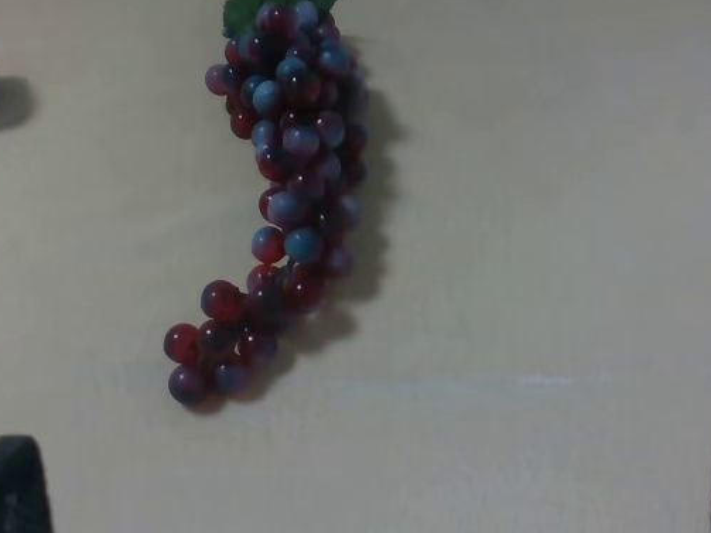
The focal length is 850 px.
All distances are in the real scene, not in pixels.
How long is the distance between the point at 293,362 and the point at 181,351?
5.4 centimetres

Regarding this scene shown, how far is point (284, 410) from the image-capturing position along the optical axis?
394 millimetres

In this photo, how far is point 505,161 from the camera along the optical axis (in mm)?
495

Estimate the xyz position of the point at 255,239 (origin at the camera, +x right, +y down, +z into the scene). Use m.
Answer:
(-0.050, -0.013, 0.420)

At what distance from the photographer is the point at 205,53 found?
0.565 meters

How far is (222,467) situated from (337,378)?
67 millimetres

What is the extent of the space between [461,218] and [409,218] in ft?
0.094

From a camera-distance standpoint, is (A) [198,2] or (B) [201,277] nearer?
(B) [201,277]

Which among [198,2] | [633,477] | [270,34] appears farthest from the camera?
[198,2]

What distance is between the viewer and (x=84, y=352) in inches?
16.39

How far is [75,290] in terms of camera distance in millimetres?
440

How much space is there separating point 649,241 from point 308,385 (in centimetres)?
19.7

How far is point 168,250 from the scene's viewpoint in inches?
17.97

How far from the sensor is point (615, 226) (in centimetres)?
46.2

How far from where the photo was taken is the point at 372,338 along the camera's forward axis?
41.8cm

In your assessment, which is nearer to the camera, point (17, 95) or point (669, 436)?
point (669, 436)

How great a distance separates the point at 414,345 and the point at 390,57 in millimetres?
227

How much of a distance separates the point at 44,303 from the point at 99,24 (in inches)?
9.50

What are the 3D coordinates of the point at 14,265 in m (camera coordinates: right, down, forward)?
(-0.181, -0.001, 0.452)

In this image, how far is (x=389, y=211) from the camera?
47.2cm

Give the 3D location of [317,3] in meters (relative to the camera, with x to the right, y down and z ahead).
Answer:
(-0.024, -0.165, 0.532)

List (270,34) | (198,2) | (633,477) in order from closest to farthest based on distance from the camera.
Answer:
(633,477)
(270,34)
(198,2)
